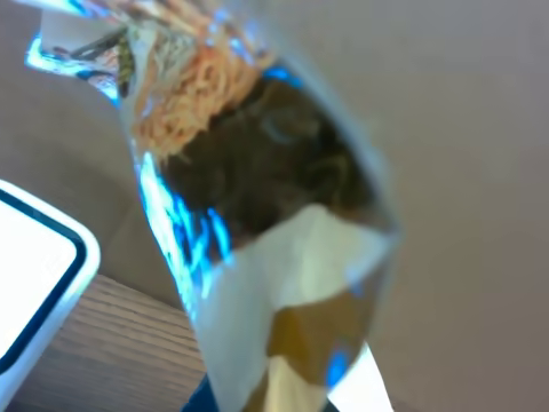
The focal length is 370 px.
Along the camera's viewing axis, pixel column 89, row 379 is 24 centimeters out.
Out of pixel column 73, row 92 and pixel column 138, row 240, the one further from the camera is pixel column 138, row 240.
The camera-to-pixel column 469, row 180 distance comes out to 30 centimeters.
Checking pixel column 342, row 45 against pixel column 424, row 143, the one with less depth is pixel column 342, row 45.
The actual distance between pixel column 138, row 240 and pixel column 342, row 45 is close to 22 centimeters.
